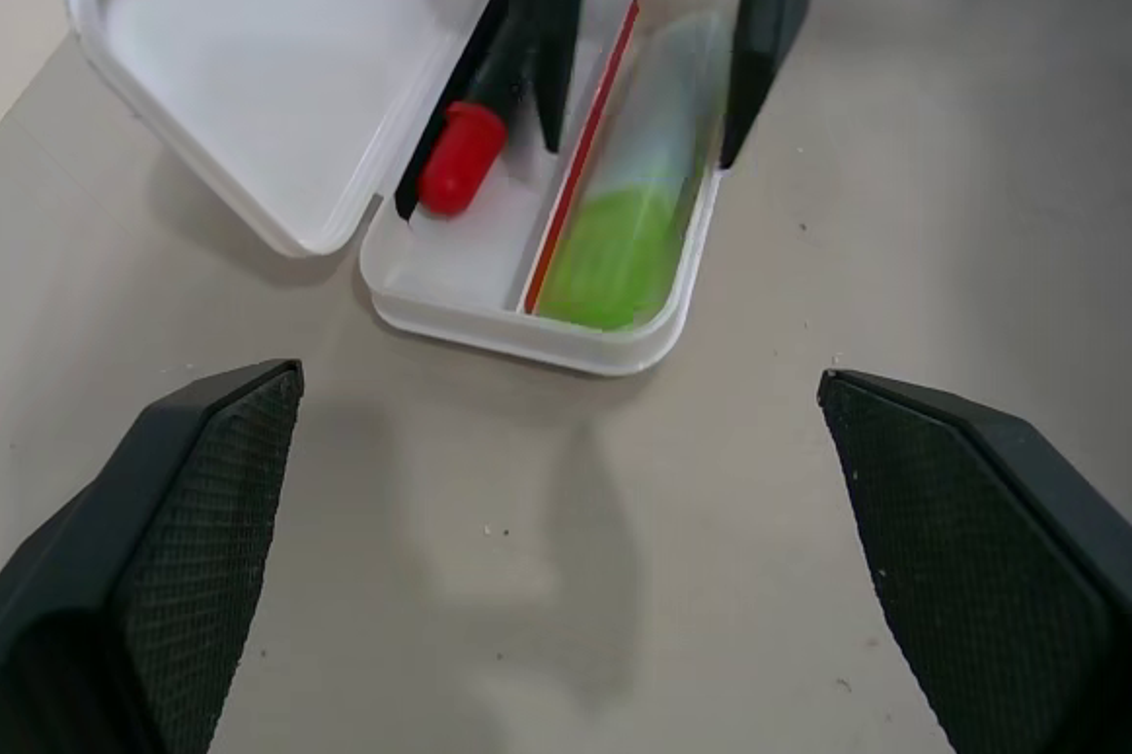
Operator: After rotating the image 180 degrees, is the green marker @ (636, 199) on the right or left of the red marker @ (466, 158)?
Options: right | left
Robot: left
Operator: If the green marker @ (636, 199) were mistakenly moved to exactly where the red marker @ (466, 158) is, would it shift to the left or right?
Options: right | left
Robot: left
